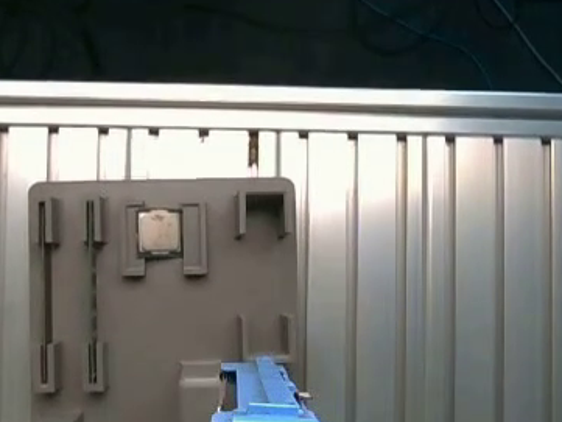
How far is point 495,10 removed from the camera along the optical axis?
4.710 feet

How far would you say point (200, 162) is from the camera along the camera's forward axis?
49.4 centimetres

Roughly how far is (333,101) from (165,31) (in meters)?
0.933

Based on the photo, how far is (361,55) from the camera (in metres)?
1.395

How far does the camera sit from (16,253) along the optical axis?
46.6 cm

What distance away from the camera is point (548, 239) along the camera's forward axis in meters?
0.522

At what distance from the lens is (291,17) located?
1.380 meters

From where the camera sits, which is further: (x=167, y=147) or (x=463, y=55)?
(x=463, y=55)

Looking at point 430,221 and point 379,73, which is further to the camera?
point 379,73

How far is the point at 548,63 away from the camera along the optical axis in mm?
1440

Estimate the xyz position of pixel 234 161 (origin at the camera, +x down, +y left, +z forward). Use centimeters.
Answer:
(-3.9, 3.8, 49.7)

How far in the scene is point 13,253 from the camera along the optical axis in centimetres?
46.6

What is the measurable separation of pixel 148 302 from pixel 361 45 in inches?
41.78

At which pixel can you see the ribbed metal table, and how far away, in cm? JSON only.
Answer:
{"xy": [502, 348], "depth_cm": 50.5}

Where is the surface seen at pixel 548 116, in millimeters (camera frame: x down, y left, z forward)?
(-77, -218, 533)

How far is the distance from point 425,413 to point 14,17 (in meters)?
1.220

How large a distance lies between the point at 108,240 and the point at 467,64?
1.151 metres
